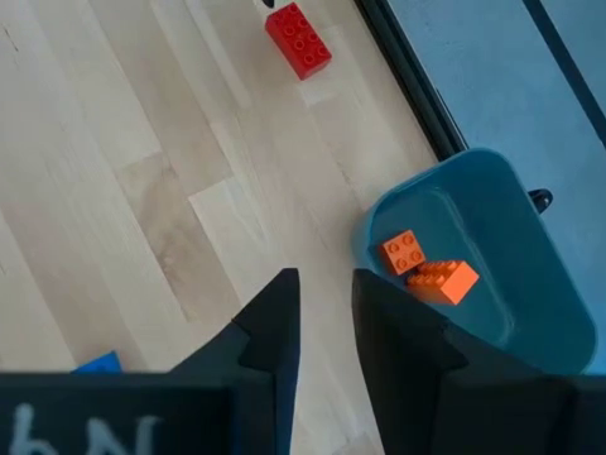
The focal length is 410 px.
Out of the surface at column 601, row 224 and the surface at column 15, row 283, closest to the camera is the surface at column 15, row 283.
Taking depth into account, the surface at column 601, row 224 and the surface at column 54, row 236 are 1715 mm apart.
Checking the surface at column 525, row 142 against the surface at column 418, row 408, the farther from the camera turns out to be the surface at column 525, row 142.
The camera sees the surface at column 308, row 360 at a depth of 372 mm.
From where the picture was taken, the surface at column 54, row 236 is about 328 mm away.
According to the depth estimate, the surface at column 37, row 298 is 319 mm from the camera.
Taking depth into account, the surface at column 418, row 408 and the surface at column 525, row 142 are 1594 mm apart.
